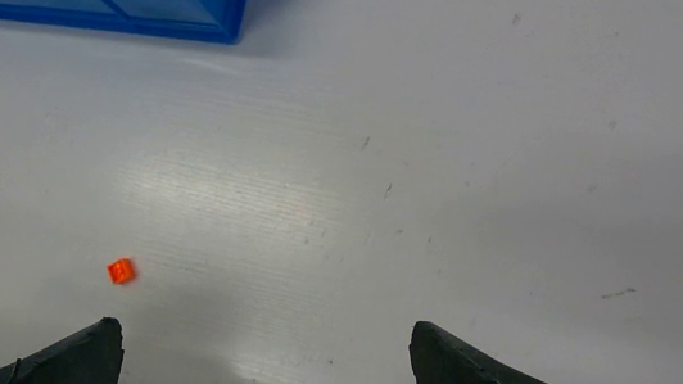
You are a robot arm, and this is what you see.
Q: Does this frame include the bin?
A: yes
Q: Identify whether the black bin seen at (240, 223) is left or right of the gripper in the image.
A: no black bin visible
